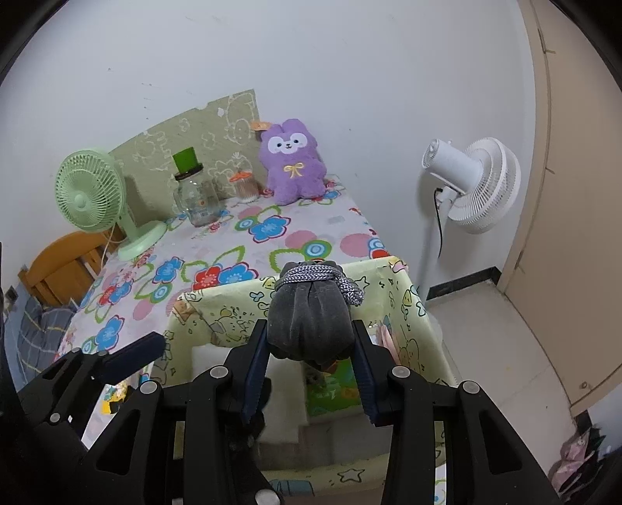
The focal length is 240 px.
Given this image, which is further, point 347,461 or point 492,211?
point 492,211

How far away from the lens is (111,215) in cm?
40.6

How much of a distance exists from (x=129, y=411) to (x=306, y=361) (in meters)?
0.080

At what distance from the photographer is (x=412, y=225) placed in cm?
79.1

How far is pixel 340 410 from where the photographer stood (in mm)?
159

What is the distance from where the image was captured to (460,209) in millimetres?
542

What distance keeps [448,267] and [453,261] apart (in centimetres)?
3.4

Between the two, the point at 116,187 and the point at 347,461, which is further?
the point at 116,187

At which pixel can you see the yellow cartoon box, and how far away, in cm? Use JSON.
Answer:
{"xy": [408, 311], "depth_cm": 15.2}

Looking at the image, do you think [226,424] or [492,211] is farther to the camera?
[492,211]

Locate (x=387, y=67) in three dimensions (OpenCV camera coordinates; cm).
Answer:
(21.3, -53.9, 45.3)

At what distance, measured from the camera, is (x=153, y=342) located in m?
0.132

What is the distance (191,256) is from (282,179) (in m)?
0.250

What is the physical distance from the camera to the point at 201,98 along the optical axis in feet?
1.494

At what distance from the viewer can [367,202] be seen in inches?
28.17

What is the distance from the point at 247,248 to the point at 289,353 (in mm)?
335

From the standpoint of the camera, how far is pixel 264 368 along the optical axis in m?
0.095

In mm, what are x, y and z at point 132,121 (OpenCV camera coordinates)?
(-492, -403, 436)
